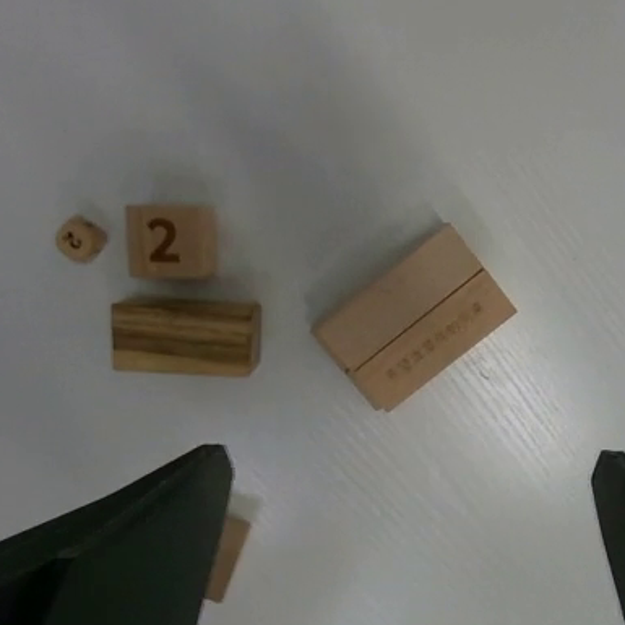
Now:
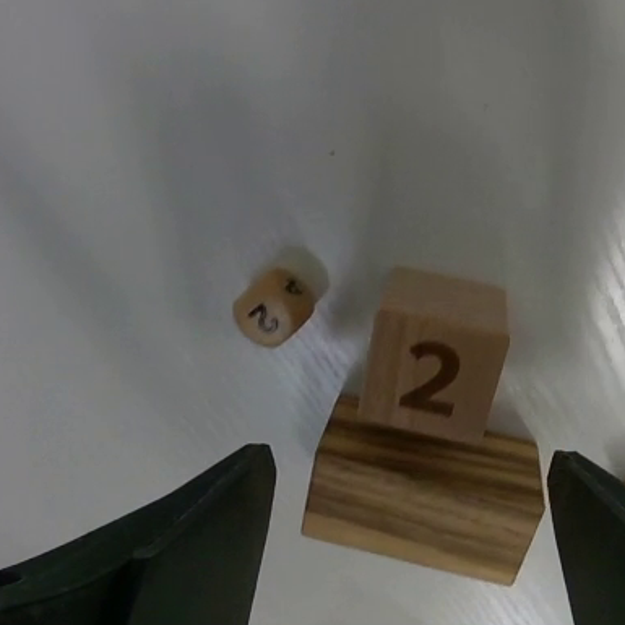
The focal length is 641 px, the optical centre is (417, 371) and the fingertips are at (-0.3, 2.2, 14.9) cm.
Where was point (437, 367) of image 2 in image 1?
[164, 233]
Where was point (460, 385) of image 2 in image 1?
[179, 241]
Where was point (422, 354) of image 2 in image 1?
[154, 227]
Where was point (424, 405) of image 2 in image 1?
[163, 258]
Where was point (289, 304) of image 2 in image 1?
[88, 231]
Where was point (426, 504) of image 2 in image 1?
[182, 325]
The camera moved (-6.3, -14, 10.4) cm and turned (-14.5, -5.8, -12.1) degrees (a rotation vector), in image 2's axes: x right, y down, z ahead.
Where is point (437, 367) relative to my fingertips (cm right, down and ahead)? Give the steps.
In image 1: (164, 233)
Lens distortion: small
With the camera's turn undone = (164, 233) rotated by (14.5, 5.8, 12.1) degrees = (269, 10)
Disparity in y = 10 - 367 = -357 px
Pixels from centre = 10 - 371 = -361 px
Depth = (focal length · move down - pixels from centre · move ahead) / disparity = (641 · (-14) - (-361) · 10.4) / (-357) = (-8974 - (-3754.4)) / (-357) = -5219.6 / (-357) = 14.6 cm
Right of the camera = (x - centre x) · depth / focal length = (437 - 417) · 14.6 / 641 = 0.5 cm
Down from the camera = (y - centre y) · depth / focal length = (367 - 371) · 14.6 / 641 = -0.1 cm
Offset = (right, down, depth) - fingertips = (0.5, -0.1, 14.6) - (-0.3, 2.2, 14.9) = (0.8, -2.3, -0.3) cm
Between the fingers? no
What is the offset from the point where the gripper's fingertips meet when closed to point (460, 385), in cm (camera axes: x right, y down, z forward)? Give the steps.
In image 1: (179, 241)
Lens distortion: small
With the camera's turn undone = (179, 241) rotated by (14.5, 5.8, 12.1) degrees = (283, 22)
Disparity in y = 22 - 385 = -363 px
Pixels from centre = 22 - 371 = -349 px
Depth = (focal length · move down - pixels from centre · move ahead) / disparity = (641 · (-14) - (-349) · 10.4) / (-363) = (-8974 - (-3629.6)) / (-363) = -5344.4 / (-363) = 14.7 cm
Right of the camera = (x - centre x) · depth / focal length = (460 - 417) · 14.7 / 641 = 1.0 cm
Down from the camera = (y - centre y) · depth / focal length = (385 - 371) · 14.7 / 641 = 0.3 cm
Offset = (right, down, depth) - fingertips = (1.0, 0.3, 14.7) - (-0.3, 2.2, 14.9) = (1.3, -1.9, -0.2) cm
Between the fingers? maybe
